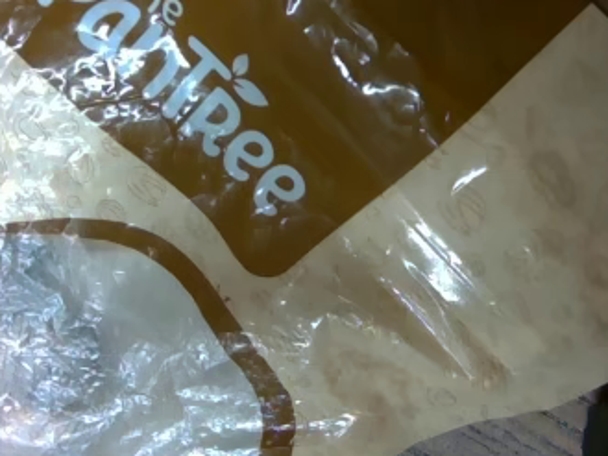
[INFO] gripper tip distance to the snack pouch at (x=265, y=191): 3.8 cm
